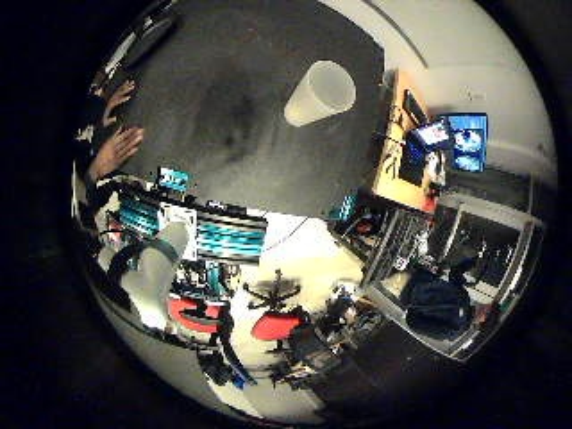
Pixel 313,67 vs the translucent white cup, which is nearer the lens? Answer in a sentence. Pixel 313,67 is in front.
